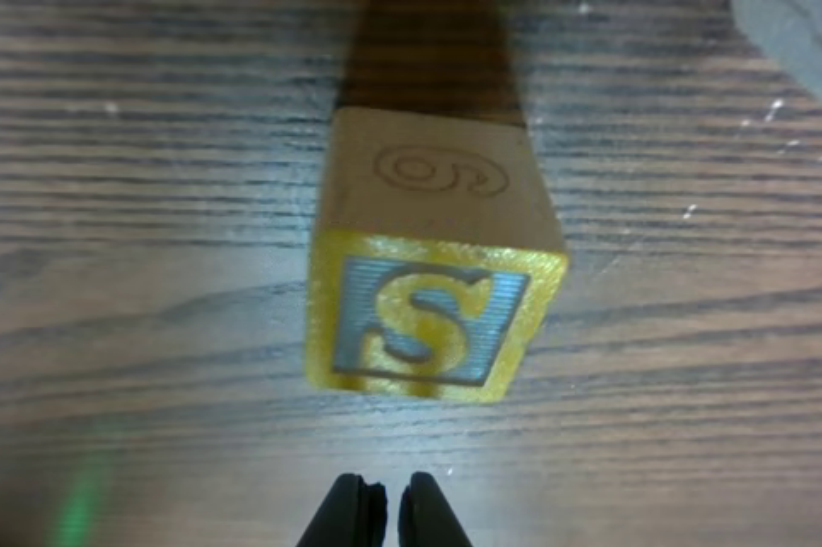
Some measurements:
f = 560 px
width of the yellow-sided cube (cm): 3.0
